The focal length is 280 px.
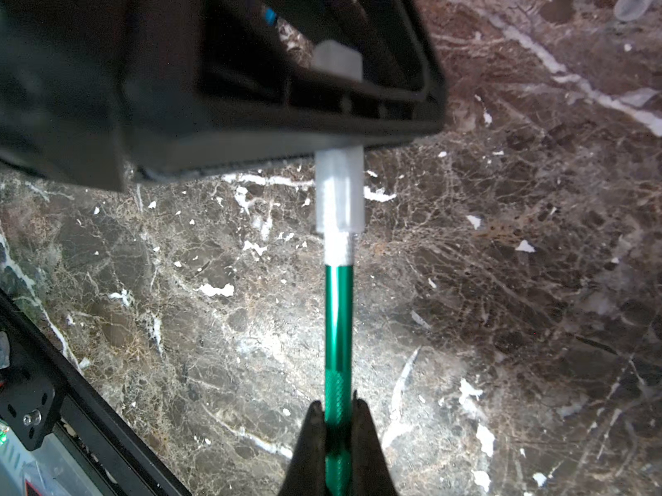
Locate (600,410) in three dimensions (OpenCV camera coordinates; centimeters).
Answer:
(13.3, 7.5, 13.4)

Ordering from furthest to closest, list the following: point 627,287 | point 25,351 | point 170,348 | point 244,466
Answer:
point 25,351
point 170,348
point 244,466
point 627,287

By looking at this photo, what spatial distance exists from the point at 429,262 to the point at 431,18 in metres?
0.139

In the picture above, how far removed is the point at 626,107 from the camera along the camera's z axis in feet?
0.454

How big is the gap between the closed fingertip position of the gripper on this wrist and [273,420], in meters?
0.120

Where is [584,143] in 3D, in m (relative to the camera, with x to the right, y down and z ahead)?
(0.130, -0.050, 0.143)

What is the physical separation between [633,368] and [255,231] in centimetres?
22.3

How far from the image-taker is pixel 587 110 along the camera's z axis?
143mm

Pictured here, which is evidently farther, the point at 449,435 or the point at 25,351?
the point at 25,351

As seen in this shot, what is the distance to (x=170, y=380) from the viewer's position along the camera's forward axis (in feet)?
0.727

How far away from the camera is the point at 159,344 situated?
8.94 inches

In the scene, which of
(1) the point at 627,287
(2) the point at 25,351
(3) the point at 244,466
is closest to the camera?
(1) the point at 627,287

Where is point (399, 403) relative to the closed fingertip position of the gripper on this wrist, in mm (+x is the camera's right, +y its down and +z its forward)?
(39, 34, 71)

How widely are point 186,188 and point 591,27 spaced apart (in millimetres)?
272

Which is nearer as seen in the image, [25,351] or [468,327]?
[468,327]

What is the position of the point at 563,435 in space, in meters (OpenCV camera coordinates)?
(0.118, 0.089, 0.138)

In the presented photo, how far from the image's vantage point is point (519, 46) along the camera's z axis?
0.510 ft

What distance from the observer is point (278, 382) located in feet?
0.626

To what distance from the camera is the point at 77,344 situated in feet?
0.851

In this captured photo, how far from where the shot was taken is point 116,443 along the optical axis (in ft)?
0.779

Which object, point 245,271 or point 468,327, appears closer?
point 468,327

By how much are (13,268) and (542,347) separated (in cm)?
47.7

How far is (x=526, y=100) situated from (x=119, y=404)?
0.363 m

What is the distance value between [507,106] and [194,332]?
0.252m

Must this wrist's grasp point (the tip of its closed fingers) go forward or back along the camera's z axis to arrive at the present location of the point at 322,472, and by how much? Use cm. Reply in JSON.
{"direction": "back", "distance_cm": 3.0}

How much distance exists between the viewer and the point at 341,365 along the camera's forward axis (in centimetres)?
9.0

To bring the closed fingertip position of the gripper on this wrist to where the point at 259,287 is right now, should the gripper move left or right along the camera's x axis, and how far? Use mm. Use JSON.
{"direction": "left", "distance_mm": 53}
